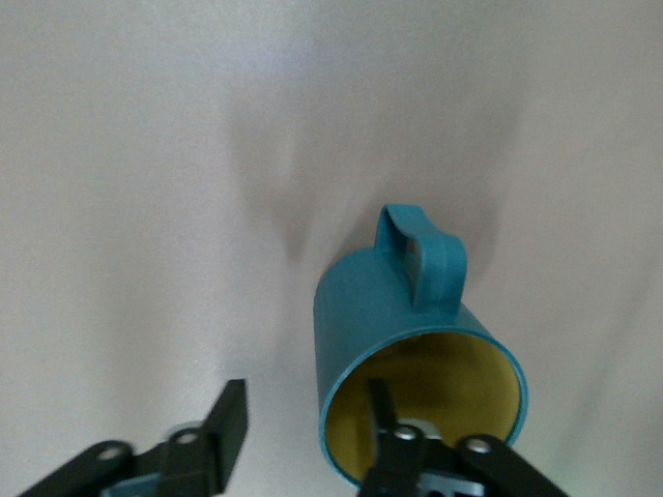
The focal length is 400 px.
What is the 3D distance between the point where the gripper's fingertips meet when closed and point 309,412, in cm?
9.8

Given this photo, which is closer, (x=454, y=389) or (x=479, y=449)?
(x=479, y=449)

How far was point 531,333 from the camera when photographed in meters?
0.25

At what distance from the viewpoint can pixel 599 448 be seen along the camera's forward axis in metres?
0.28

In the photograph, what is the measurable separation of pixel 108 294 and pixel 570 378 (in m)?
0.29

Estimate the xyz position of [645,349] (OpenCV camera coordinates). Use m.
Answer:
(0.202, 0.064, 0.257)

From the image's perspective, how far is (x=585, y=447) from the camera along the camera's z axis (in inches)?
11.05

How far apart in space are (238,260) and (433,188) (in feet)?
0.37

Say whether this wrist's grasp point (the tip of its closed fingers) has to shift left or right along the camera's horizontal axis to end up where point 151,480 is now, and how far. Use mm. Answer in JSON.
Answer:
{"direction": "left", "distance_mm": 36}

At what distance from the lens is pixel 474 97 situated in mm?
204

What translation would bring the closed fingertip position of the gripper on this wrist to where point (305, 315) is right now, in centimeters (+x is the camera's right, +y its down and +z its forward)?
(-0.6, -2.2, 6.6)

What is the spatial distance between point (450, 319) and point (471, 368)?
0.06 meters

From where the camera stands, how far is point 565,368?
0.26 metres

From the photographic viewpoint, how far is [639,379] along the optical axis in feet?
0.87

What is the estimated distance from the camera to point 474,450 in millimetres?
104

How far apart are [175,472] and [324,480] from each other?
0.21 meters

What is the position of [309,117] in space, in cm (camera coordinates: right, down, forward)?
(-1.2, -6.5, 19.7)

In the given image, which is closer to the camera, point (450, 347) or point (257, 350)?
point (450, 347)

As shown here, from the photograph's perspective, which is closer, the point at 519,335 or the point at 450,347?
the point at 450,347

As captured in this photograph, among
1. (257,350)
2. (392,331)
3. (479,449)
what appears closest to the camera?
(479,449)

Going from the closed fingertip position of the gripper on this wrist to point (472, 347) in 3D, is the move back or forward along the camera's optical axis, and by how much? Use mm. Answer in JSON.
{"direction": "forward", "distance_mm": 26}

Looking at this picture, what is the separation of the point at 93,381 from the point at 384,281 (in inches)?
7.39

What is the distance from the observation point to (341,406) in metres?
0.19

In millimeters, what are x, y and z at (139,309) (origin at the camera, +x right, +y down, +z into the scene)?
(-110, 33, 225)

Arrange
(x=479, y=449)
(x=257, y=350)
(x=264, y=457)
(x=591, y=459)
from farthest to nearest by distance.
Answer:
(x=591, y=459) > (x=264, y=457) > (x=257, y=350) > (x=479, y=449)

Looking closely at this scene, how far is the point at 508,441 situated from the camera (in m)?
0.16

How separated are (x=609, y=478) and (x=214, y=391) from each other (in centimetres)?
29.0
